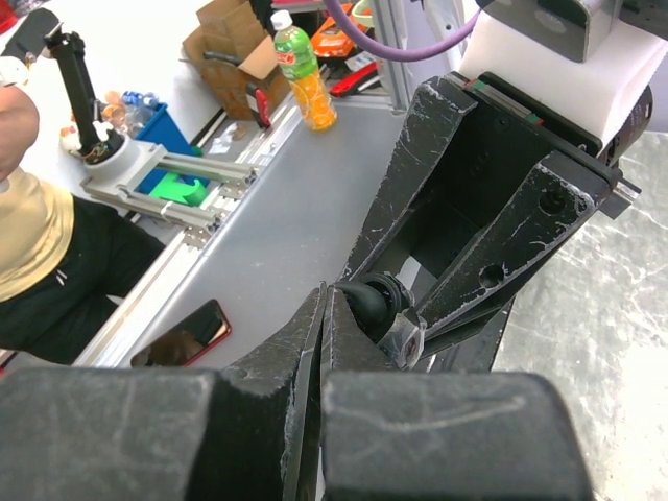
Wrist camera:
> How much farther from the viewer is the surface at <115, 98> than the surface at <414, 109> in centimeters? Leave out the unit.
164.8
> Please verify whether the lens is less than 10 cm from the surface at <501, 92>. Return a boolean.
False
> Depth of the surface at <488, 17> from the viewer in centimeters? Leave out the unit.
13.9
> Tell me: the surface at <88, 126> or the surface at <119, 458>, which is nearer the camera?
surface at <119, 458>
> depth from camera for the surface at <98, 196>
(in centimeters) Leave out the unit.
89.3
> Not the pixel distance, the real one: how far is the surface at <119, 458> from the surface at <98, 196> in centimeters? Leave out the unit.
101.4
